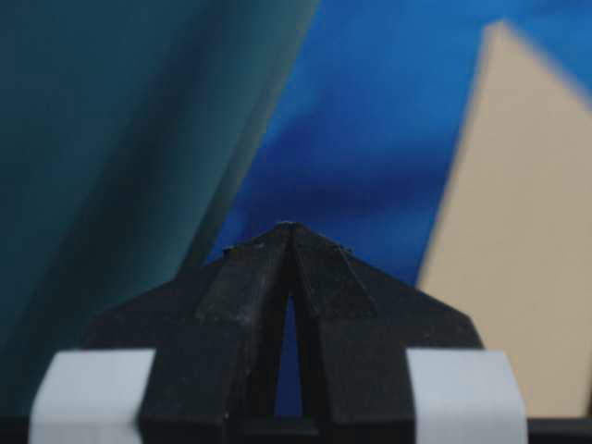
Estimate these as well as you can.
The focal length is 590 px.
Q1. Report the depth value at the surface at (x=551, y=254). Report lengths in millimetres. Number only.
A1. 231

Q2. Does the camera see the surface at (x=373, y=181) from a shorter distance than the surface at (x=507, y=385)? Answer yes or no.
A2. No.

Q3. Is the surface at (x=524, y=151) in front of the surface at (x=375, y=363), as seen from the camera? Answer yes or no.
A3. No.

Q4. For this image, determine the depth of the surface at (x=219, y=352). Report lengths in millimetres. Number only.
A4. 73

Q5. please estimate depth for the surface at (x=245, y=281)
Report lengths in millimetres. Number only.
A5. 97

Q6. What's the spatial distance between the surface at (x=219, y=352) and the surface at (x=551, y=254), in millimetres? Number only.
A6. 195

